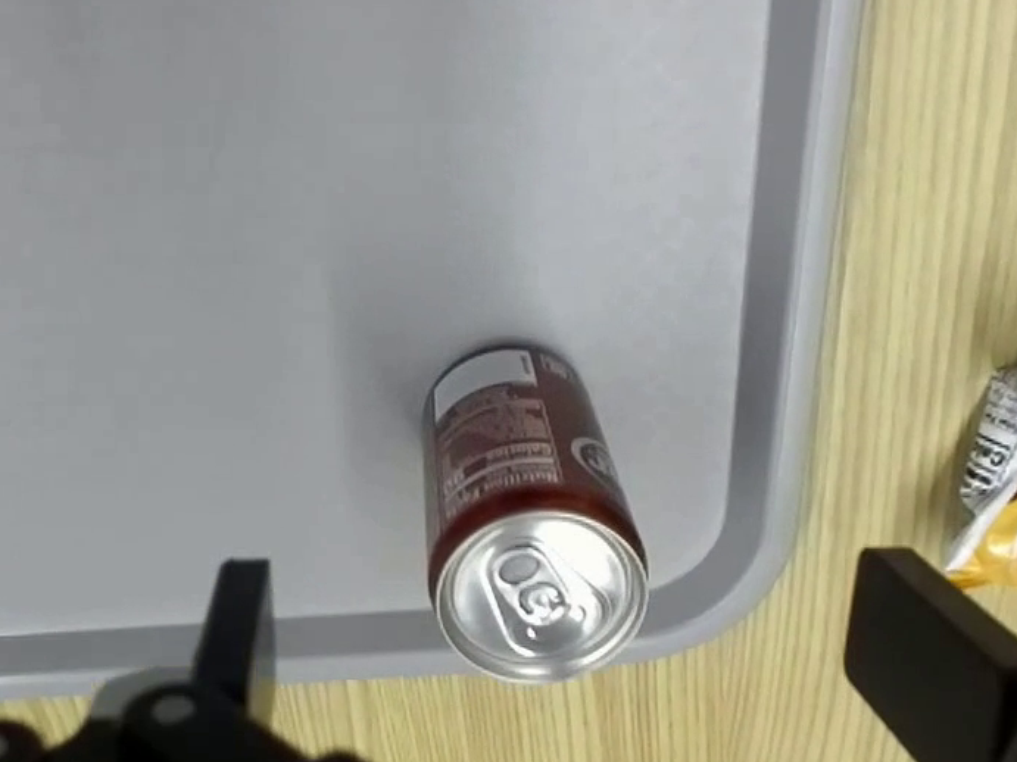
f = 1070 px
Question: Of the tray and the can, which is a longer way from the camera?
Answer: the tray

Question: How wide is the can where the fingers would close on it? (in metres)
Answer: approximately 0.054 metres

